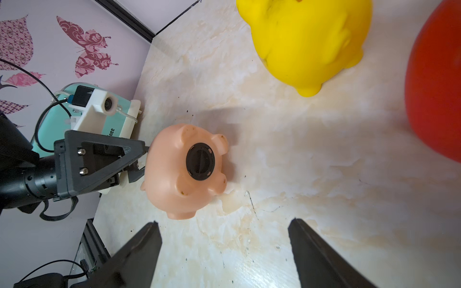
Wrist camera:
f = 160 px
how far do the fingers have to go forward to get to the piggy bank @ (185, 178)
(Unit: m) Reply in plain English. The remaining forward travel before the fingers are even with the piggy bank @ (185, 178) is 0.074 m.
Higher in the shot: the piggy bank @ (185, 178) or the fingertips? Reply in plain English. The piggy bank @ (185, 178) is higher in the shot.
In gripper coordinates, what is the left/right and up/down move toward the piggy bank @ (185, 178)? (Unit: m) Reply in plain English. To line the gripper up with the piggy bank @ (185, 178) in its own frame, it should move 0.044 m to the left and 0.025 m down.
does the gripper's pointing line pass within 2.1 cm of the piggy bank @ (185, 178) Nope.
